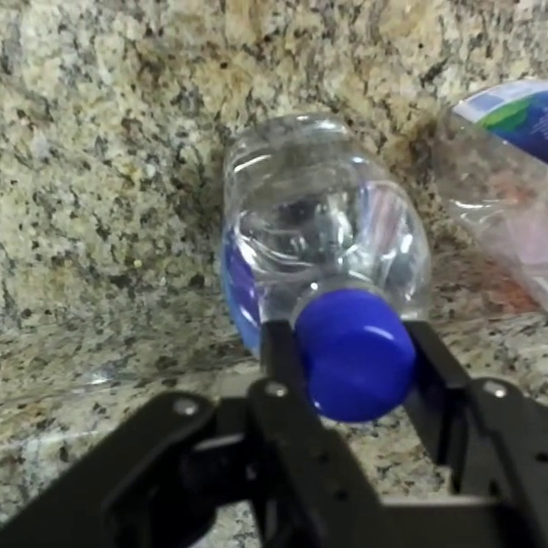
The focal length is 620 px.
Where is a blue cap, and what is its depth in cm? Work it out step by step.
Pixel: (358, 353)
Endpoints: (343, 289), (372, 419)
Size in the image = √((372 - 343)² + (419 - 289)²) = 133 px
Actual size ≈ 3.3 cm
Depth = focal length × actual size / size in the image = 620 × 3.3 / 133 = 15.4 cm
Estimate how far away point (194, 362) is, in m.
0.254
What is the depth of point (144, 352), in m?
0.274
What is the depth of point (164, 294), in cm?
32.7
